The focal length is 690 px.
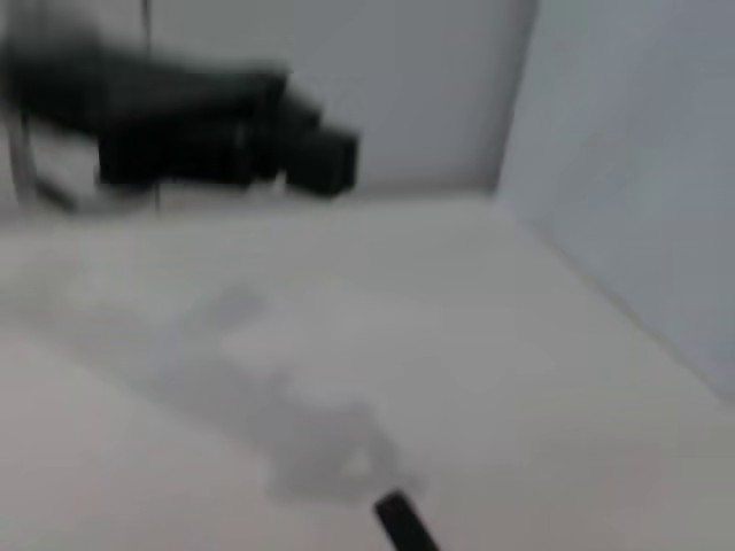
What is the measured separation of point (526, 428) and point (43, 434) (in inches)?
11.62

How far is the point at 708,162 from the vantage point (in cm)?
48.6

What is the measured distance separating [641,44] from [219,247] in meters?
0.367

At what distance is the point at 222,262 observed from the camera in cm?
56.7

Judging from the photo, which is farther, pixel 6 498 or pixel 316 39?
pixel 316 39

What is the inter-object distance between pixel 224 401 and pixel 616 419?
26.3cm

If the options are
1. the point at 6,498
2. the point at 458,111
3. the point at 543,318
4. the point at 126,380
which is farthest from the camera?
the point at 458,111

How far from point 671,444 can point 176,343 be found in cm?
33.9

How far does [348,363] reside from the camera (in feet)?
1.597

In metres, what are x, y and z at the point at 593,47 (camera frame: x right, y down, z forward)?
(0.178, -0.188, 0.574)

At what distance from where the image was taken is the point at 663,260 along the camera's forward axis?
0.534 metres

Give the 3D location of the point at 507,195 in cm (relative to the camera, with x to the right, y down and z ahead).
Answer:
(13.5, -8.4, 71.2)

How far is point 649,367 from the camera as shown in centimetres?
52.9

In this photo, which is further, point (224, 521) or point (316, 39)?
point (316, 39)

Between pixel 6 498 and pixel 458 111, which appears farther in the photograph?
pixel 458 111

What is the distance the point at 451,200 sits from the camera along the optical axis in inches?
27.98

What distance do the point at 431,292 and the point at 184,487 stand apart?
0.865 feet

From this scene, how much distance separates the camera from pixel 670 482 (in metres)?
0.436

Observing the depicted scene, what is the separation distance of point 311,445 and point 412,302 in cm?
17.4

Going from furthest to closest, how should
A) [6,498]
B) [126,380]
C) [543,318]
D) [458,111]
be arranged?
[458,111] → [543,318] → [126,380] → [6,498]

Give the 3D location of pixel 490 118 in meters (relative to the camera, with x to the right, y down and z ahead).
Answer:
(0.116, -0.159, 0.700)

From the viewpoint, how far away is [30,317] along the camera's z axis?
48.2 centimetres

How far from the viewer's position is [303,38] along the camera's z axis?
59.8cm
